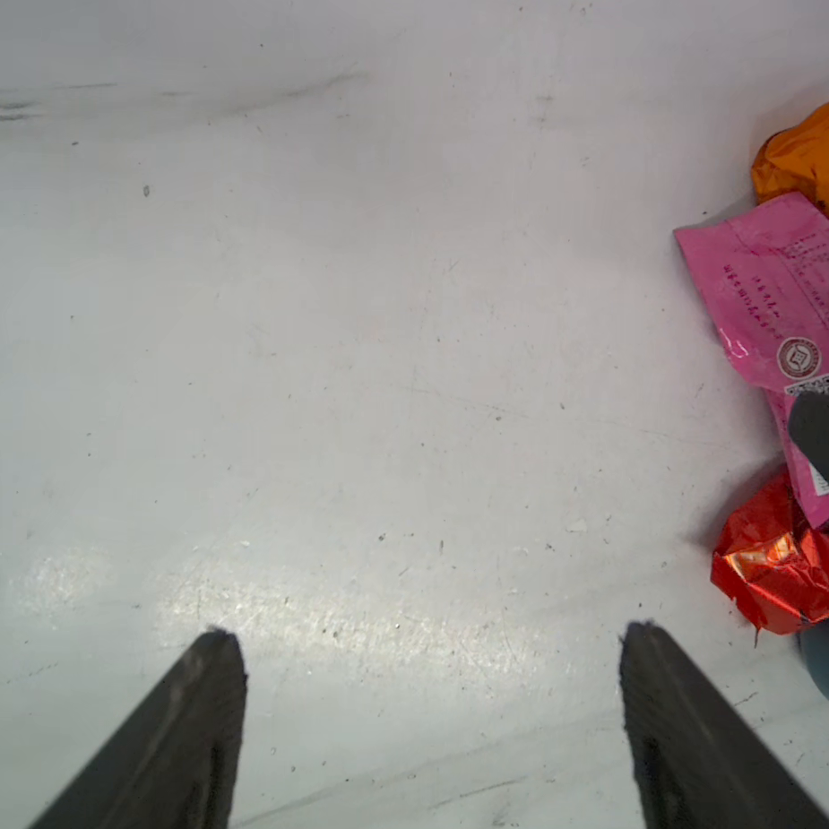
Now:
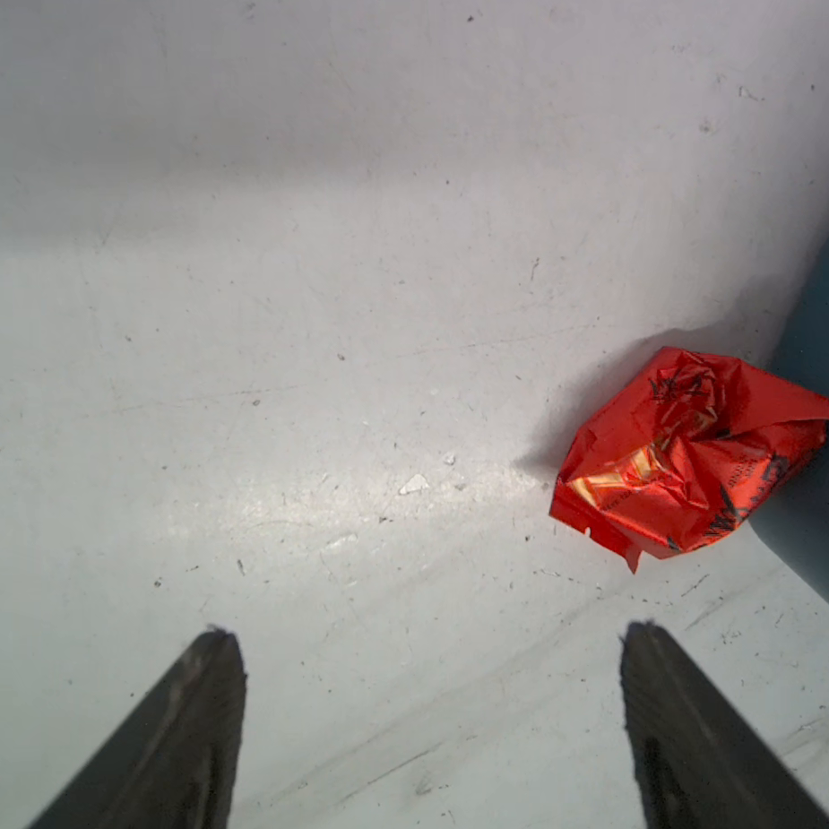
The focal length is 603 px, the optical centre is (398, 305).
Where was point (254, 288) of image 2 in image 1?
[526, 335]
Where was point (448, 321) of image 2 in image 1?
[636, 406]
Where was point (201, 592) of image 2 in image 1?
[408, 558]
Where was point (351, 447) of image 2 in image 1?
[547, 478]
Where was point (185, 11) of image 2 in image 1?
[550, 147]
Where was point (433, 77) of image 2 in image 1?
[673, 239]
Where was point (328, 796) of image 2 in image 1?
[426, 797]
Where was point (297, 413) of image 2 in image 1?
[521, 437]
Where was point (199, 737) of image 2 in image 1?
on the gripper
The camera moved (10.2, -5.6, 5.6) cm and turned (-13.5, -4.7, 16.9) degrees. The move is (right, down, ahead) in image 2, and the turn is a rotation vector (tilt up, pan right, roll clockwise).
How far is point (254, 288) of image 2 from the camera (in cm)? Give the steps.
Match in image 1: (526, 335)
Lens distortion: small
Corrected for the turn = (526, 335) rotated by (13.5, 4.7, -16.9) degrees = (564, 144)
Shift in x = 564 - 254 = 310 px
Pixels from centre = 564 - 398 = 166 px
Depth = (focal length * move right - pixels from centre * move ahead) / shift = (603 * 10.2 - 166 * 5.6) / 310 = (6150.6 - 929.6) / 310 = 5221 / 310 = 16.8 cm
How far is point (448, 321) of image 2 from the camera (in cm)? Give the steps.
Match in image 1: (636, 406)
Lens distortion: small
Corrected for the turn = (636, 406) rotated by (13.5, 4.7, -16.9) degrees = (694, 182)
Shift in x = 694 - 448 = 246 px
Pixels from centre = 694 - 398 = 296 px
Depth = (focal length * move right - pixels from centre * move ahead) / shift = (603 * 10.2 - 296 * 5.6) / 246 = (6150.6 - 1657.6) / 246 = 4493 / 246 = 18.3 cm
